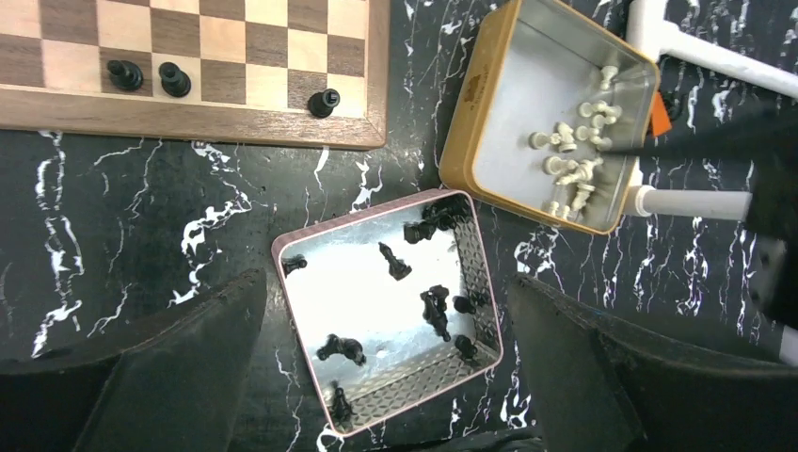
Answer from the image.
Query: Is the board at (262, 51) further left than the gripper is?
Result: yep
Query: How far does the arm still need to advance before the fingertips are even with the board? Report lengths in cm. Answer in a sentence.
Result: In the gripper's forward direction, the gap from the tips to the board measures 21.4 cm.
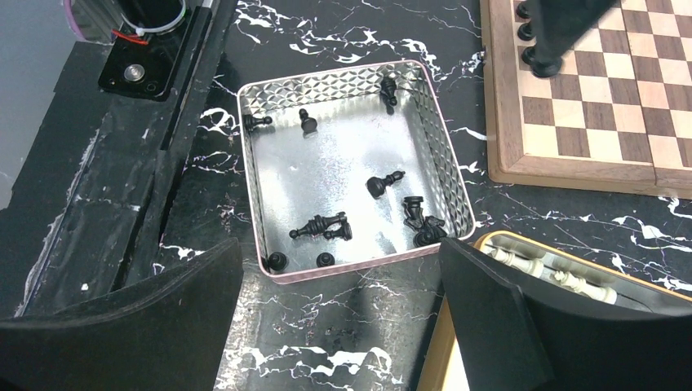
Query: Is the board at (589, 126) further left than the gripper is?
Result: nope
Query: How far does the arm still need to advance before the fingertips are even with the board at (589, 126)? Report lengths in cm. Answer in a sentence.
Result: In the gripper's forward direction, the gap from the tips to the board at (589, 126) measures 18.4 cm.
